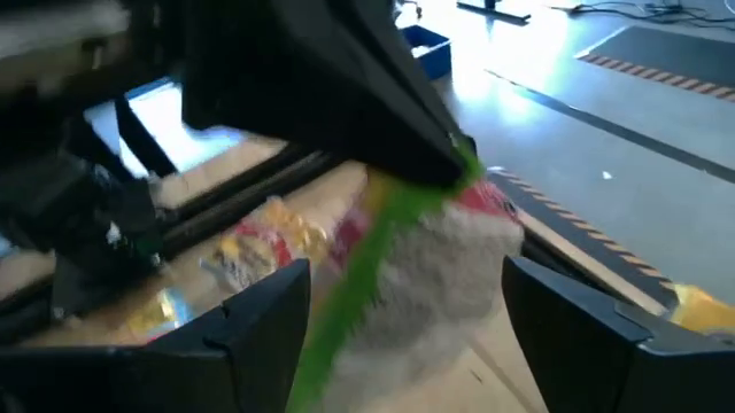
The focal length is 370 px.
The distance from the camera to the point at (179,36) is 9 centimetres.
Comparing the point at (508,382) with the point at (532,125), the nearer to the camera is the point at (508,382).
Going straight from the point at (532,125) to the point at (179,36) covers 194 centimetres.
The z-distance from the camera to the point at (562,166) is 158 centimetres.
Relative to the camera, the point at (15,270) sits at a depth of 48 centimetres.
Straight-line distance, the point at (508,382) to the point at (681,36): 262 centimetres.
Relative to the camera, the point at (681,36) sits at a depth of 205 centimetres.
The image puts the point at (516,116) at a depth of 189 centimetres.
